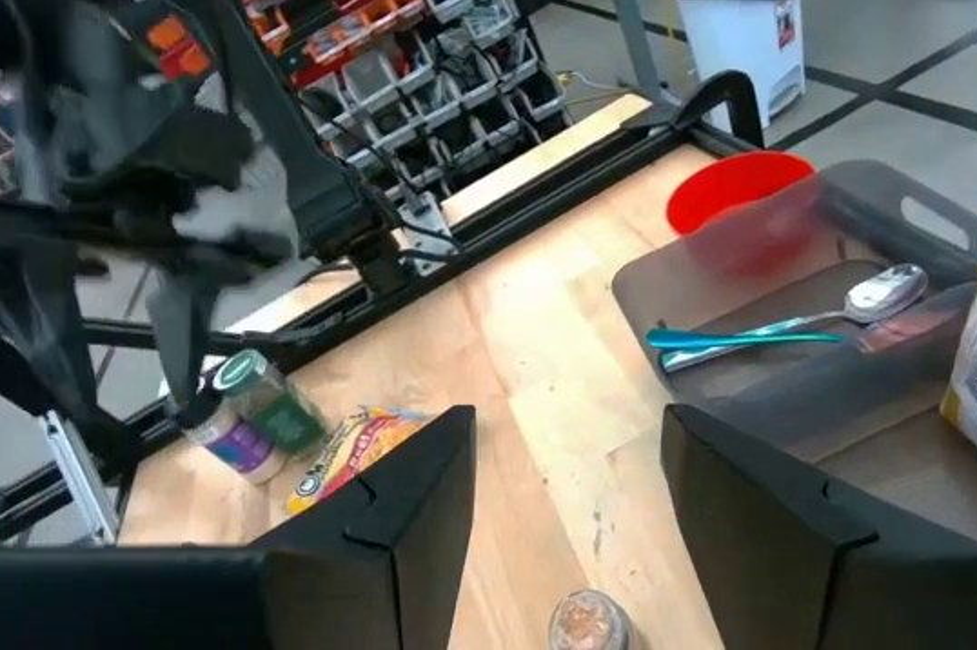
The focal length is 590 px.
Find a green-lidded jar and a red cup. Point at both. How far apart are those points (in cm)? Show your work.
Green-lidded jar: at (251, 384), depth ≈ 49.0 cm
Red cup: at (752, 175), depth ≈ 49.9 cm
Gap in the image plane ≈ 46.0 cm
Depth gap = 49.9 − 49.0 = 0.9 cm
Straight-line distance = √(gap in the image plane² + depth gap²) = √(46.0² + 0.9²) = 46.0 cm
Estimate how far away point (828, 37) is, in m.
2.35
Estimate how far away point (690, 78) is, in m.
2.49
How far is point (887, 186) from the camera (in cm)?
37.7
